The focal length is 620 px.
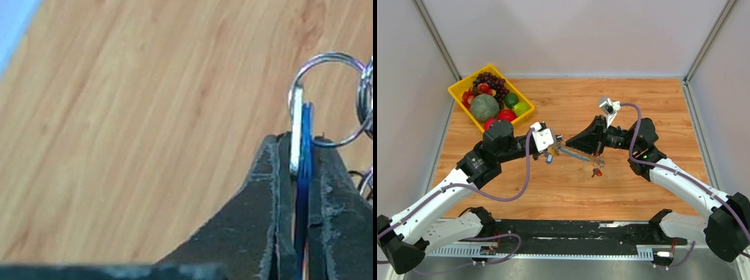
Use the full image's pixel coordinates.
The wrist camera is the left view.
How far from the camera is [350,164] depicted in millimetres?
450

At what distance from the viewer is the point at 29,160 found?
0.633 metres

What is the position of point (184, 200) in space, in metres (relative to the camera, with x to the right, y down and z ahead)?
(0.001, 0.048, 0.518)

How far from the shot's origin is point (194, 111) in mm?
547

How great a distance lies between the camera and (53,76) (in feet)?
2.171

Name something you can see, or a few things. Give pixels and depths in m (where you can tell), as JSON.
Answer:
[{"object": "silver ring", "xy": [329, 96]}, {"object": "blue-headed key", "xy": [306, 138], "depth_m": 0.128}]

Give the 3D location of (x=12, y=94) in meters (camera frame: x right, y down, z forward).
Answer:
(-0.176, -0.050, 0.685)

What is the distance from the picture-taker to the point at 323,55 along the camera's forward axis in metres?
0.460

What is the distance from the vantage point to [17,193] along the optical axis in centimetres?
62.3

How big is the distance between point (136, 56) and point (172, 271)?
0.580 m

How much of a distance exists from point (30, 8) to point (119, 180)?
271 mm

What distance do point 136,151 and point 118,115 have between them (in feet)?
0.155

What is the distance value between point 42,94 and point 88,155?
106mm

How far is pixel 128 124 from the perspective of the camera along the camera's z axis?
1.907ft

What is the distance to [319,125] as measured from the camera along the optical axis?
47.4cm
